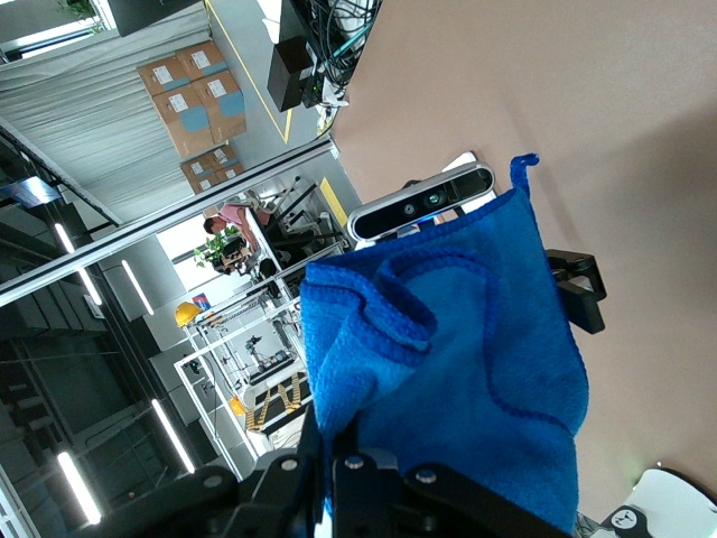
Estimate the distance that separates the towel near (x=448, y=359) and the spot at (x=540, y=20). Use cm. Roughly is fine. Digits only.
53
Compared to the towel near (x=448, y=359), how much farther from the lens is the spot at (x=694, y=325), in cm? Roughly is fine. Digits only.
37
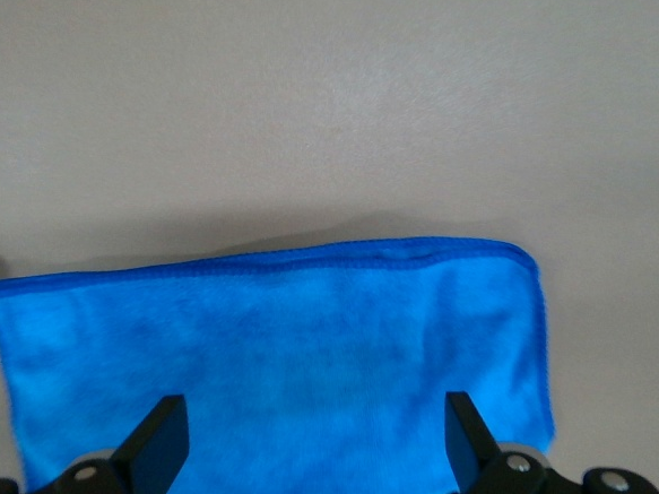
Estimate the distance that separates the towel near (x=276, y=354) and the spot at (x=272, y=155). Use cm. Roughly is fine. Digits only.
10
